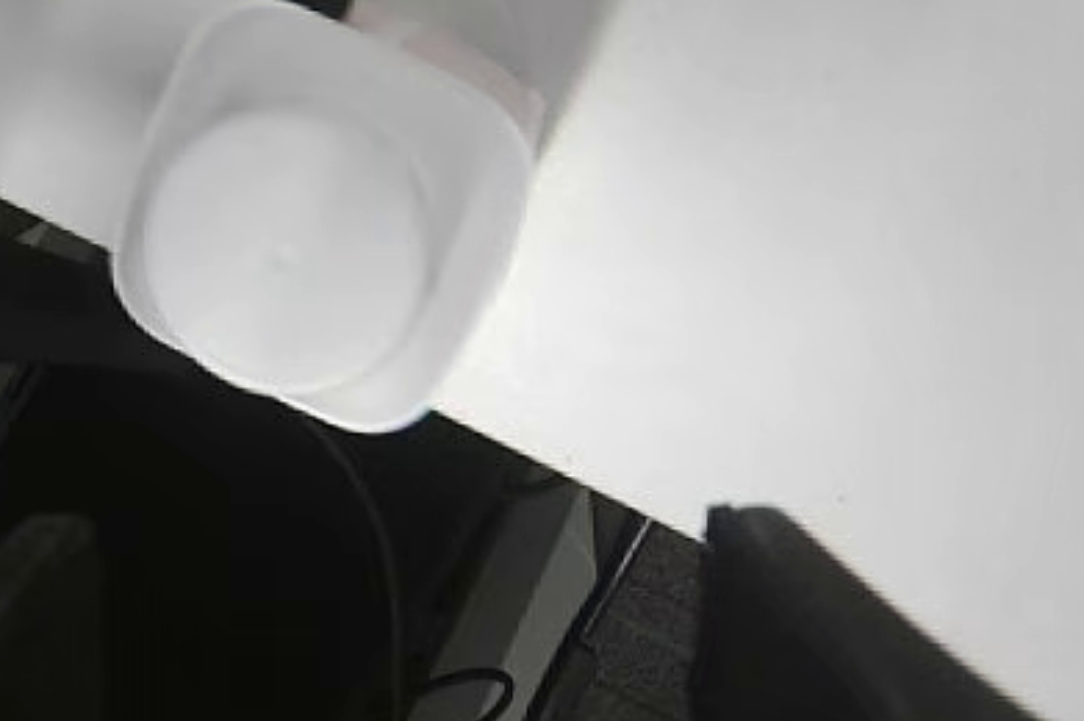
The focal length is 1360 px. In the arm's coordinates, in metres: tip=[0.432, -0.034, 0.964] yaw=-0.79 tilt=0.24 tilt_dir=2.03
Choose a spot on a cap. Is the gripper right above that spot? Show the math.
Cap: at (284, 256)
Where the gripper would land: (580, 147)
Gap right in the image: about -0.030 m
Gap up in the image: about 0.011 m (measured in the arm's xy plane; from this camera angle, the point appears below the landing spot)
Image right, in the arm's axes = (cos(yaw), sin(yaw)) = (cos(-0.79), sin(-0.79)) = (0.704, -0.710)
Image up, in the arm's axes = (-sin(yaw), cos(yaw)) = (0.710, 0.704)
Move = gap right * image right + gap up * image up = -0.030 * (0.704, -0.710) + 0.011 * (0.710, 0.704) = (-0.013, 0.029) m
New position = tip + move = (0.432, -0.034) + (-0.013, 0.029) = (0.419, -0.005) m
Distance to move = sqrt((-0.013)^2 + 0.029^2) = 0.032 m
Lined up (within 0.02 m)? 0.032 >= 0.02, so no
